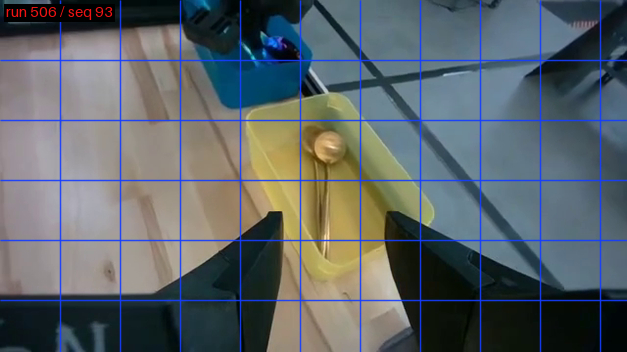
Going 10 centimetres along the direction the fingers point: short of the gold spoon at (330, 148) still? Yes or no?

yes

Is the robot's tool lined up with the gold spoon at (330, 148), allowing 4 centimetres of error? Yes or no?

no

